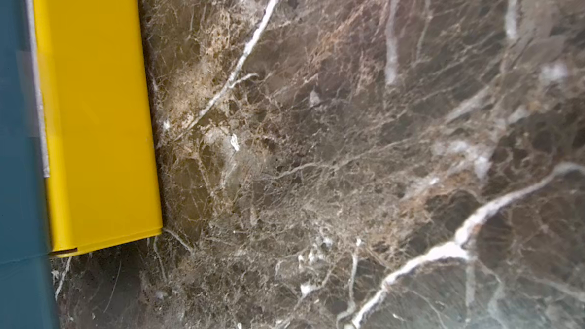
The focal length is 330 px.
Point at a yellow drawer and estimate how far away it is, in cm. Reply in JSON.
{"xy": [92, 77], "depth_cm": 23.0}
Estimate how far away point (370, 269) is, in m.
0.177
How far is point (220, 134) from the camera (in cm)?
23.3
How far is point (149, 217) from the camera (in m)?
0.248
